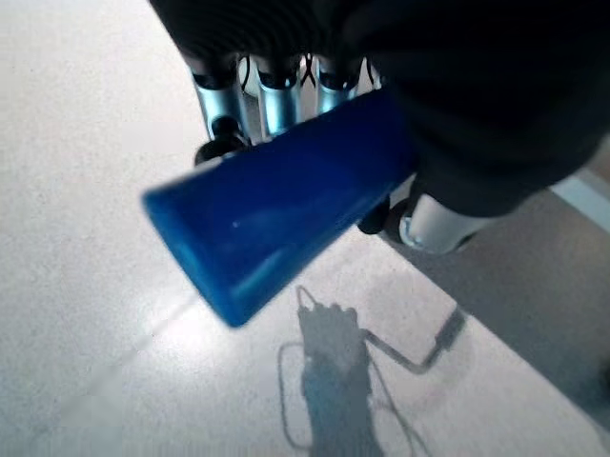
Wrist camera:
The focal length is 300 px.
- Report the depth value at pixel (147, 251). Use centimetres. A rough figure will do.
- 35 cm
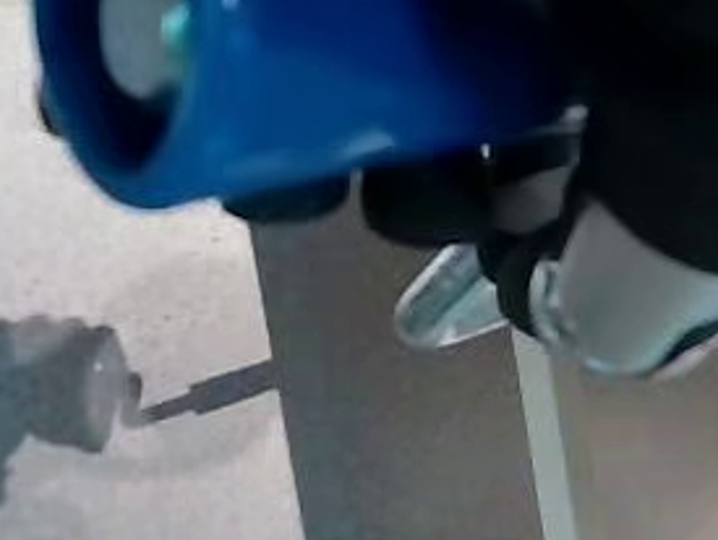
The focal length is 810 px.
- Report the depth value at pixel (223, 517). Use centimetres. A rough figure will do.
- 55 cm
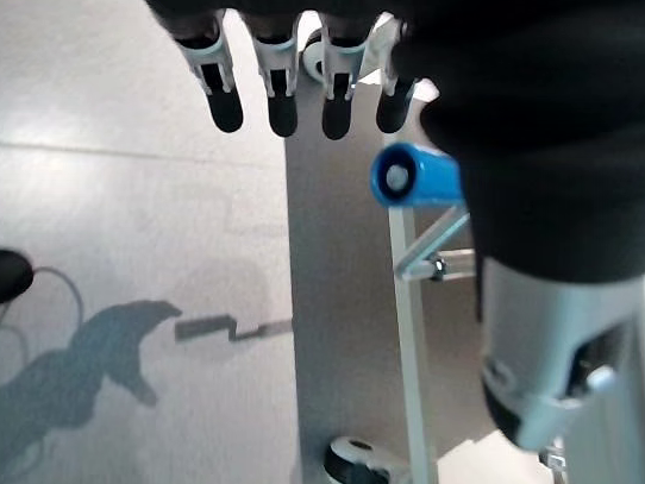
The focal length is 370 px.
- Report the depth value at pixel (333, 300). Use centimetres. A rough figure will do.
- 72 cm
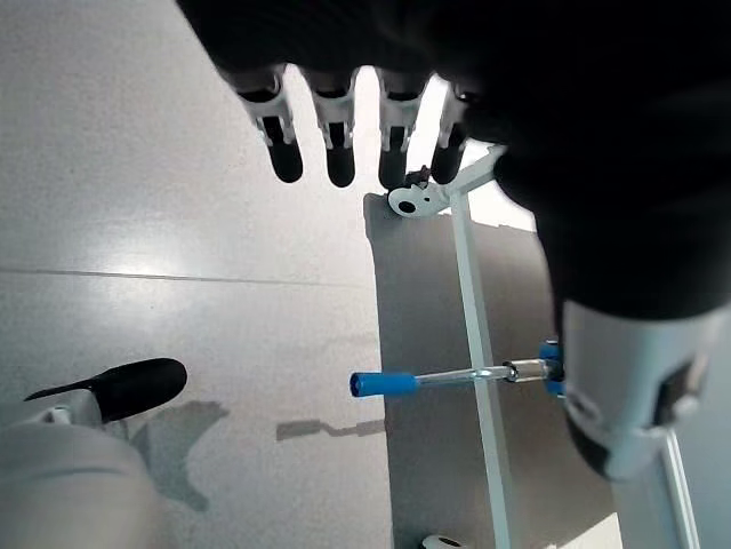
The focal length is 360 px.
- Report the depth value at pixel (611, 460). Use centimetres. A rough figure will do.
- 10 cm
